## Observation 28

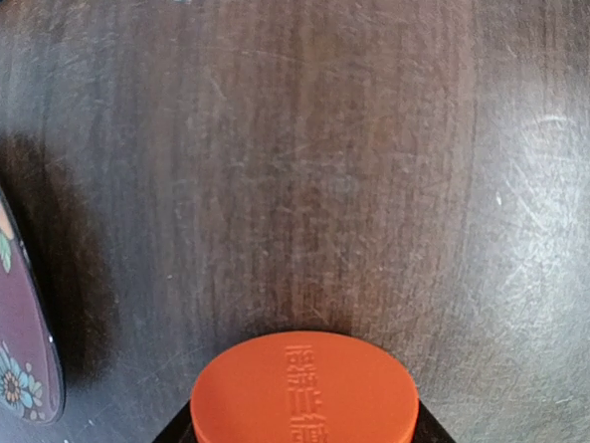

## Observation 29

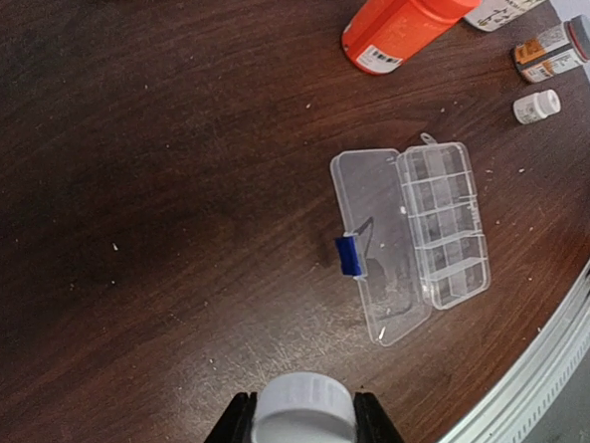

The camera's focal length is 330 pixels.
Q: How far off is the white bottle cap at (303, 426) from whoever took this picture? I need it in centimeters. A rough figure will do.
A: 7 centimeters
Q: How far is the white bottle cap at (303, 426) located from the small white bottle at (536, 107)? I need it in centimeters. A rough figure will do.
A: 37 centimeters
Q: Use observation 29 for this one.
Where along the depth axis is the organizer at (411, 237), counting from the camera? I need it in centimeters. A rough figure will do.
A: 25 centimeters
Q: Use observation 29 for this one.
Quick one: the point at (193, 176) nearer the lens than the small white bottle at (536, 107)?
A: yes
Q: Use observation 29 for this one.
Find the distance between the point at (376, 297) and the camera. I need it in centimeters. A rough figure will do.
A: 24 centimeters
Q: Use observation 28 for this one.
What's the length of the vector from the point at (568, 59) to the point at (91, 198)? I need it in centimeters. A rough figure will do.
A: 16 centimeters
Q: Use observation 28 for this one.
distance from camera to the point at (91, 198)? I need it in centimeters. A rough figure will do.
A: 11 centimeters
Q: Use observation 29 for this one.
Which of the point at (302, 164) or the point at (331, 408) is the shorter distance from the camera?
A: the point at (331, 408)
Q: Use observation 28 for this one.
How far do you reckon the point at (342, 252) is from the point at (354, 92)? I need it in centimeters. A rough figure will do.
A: 4 centimeters
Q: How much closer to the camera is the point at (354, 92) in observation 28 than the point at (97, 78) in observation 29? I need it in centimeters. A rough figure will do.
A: 10 centimeters
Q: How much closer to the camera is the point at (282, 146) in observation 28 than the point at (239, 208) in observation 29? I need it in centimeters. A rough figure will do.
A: 12 centimeters
